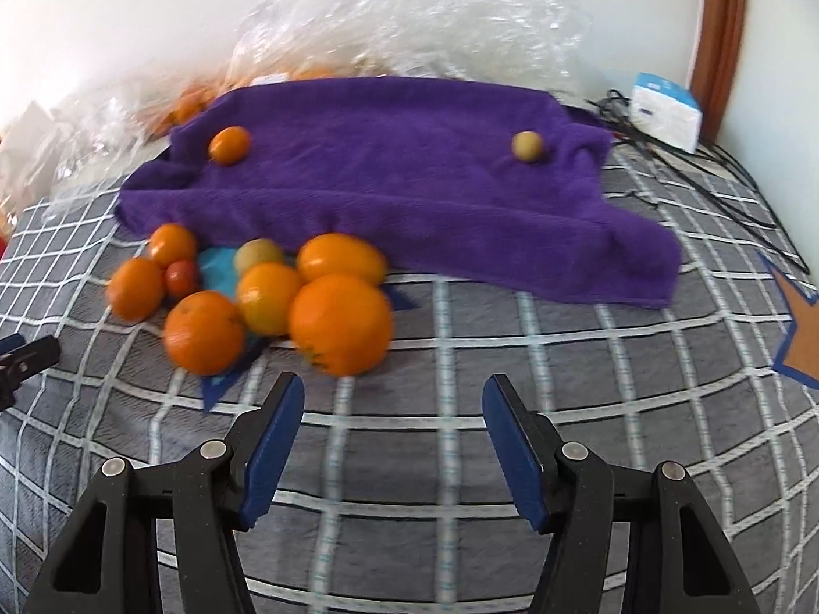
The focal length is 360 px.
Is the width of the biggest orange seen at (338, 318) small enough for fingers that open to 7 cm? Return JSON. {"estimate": true}
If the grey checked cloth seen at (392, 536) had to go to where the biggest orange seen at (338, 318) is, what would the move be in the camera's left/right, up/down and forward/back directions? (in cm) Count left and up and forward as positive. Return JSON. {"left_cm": 2.0, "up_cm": 7.7, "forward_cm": 2.7}
